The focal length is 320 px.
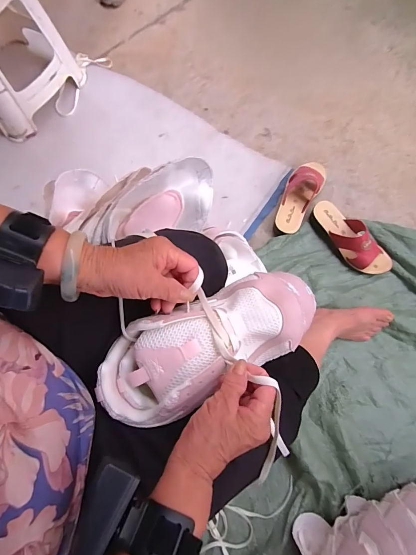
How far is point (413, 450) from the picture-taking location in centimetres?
66.8

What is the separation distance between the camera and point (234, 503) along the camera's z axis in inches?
24.83

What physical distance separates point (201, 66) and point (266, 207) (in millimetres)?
495

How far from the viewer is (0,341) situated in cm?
29.0

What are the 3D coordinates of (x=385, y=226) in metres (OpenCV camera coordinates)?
(0.436, -0.126, 0.784)

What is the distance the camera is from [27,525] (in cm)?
24.5

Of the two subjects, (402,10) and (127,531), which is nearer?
(127,531)

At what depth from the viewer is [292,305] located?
364 mm

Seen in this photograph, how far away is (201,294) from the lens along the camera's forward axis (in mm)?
355

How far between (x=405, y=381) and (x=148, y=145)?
2.822 ft

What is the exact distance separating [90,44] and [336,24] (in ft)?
2.602

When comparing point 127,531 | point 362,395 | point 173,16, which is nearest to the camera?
point 127,531

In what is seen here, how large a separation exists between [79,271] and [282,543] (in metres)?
0.649

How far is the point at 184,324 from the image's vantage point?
0.346 metres

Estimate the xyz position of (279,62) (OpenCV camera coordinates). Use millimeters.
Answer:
(215, -648, 963)

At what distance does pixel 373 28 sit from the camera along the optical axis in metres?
1.026

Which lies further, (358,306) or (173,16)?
(173,16)

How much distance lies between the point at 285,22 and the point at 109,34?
56.3cm

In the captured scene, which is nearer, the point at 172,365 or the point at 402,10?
the point at 172,365

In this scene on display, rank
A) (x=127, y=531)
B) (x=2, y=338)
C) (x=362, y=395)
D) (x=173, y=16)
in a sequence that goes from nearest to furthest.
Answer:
(x=127, y=531), (x=2, y=338), (x=362, y=395), (x=173, y=16)

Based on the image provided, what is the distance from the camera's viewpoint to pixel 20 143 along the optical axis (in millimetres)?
869

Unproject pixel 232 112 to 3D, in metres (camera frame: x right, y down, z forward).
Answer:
(0.070, -0.469, 0.909)

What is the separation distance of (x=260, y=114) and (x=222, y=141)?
145 mm
